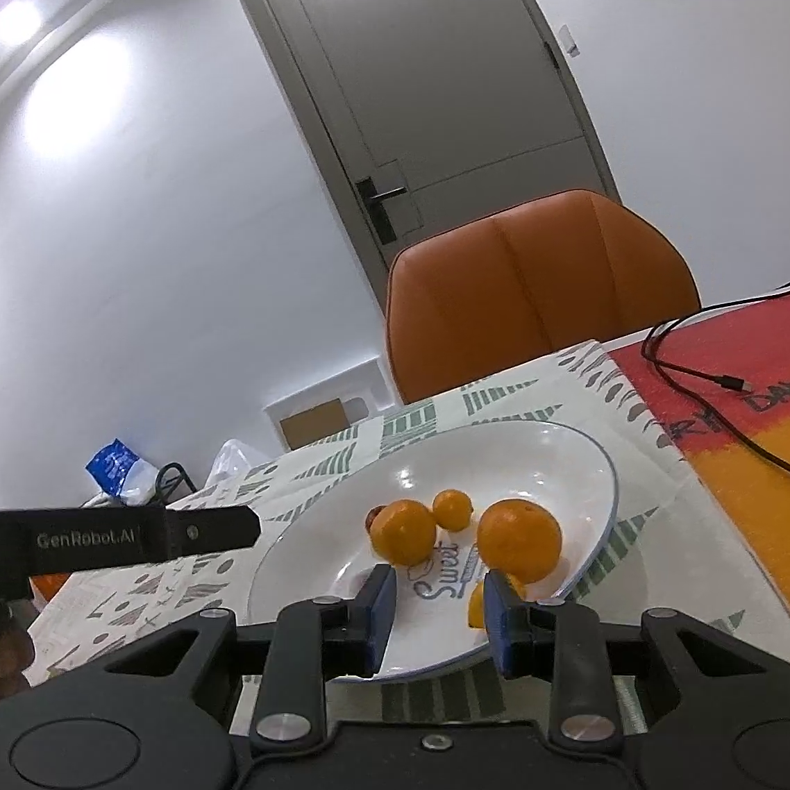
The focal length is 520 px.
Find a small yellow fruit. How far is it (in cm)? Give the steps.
Location: (450, 505)
Opposite edges: (445, 490), (460, 530)
Size in the image = √((460 − 445)² + (530 − 490)²) = 43 px
True size ≈ 2.5 cm
Depth = focal length × true size ÷ size in the image = 520 × 2.5 ÷ 43 = 30.2 cm
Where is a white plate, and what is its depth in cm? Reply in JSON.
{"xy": [547, 464], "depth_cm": 29.5}
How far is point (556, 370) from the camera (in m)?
0.486
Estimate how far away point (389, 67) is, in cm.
133.6
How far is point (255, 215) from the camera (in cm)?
154.5
